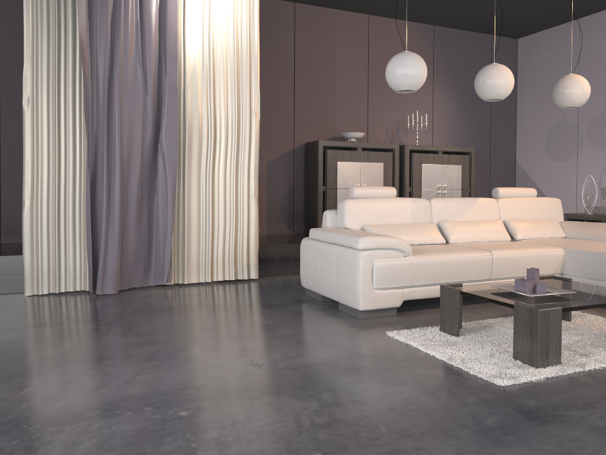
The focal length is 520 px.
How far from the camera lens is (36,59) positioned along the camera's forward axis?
400cm

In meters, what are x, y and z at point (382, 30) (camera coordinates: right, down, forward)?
(1.00, -2.15, 6.60)

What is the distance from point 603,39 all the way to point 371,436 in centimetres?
630

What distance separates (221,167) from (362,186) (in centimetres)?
128

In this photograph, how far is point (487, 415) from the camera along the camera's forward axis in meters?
1.93

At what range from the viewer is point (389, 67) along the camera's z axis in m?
3.83

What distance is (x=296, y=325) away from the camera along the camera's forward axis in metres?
3.19

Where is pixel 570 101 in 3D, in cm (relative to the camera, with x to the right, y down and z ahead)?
(231, -86, 451)

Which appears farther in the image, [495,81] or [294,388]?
[495,81]

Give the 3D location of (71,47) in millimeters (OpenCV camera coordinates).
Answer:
(-1804, -1200, 4091)

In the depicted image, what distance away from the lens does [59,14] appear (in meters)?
4.05

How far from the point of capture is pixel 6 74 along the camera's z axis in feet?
16.2

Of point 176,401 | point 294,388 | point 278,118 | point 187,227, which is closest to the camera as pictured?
point 176,401

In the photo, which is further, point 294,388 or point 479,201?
point 479,201

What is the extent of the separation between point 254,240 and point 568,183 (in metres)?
4.41

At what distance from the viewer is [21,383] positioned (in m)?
2.23

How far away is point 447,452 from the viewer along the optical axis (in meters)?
1.66

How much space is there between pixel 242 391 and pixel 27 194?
2.75 meters

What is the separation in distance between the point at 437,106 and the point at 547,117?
1.52 m

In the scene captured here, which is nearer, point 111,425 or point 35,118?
point 111,425

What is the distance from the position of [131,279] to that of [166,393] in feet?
7.53

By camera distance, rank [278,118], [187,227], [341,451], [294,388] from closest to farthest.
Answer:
1. [341,451]
2. [294,388]
3. [187,227]
4. [278,118]

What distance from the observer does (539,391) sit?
7.09 ft
